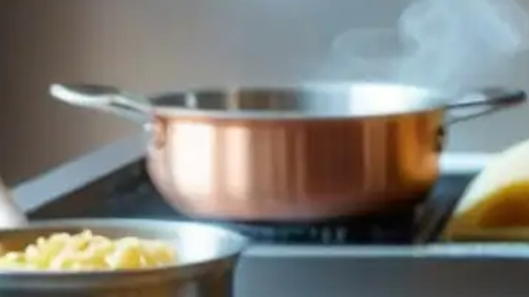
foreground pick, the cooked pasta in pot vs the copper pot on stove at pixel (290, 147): The cooked pasta in pot.
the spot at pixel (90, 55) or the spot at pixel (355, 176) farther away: The spot at pixel (90, 55).
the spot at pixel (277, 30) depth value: 2.66m.
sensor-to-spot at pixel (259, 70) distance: 2.67m.
